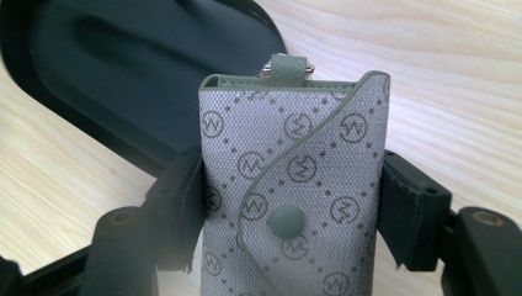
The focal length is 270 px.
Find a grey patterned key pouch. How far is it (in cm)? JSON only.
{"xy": [294, 128], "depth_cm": 7.3}
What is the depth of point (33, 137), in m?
0.275
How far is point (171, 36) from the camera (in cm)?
23.1
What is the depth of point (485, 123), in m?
0.176
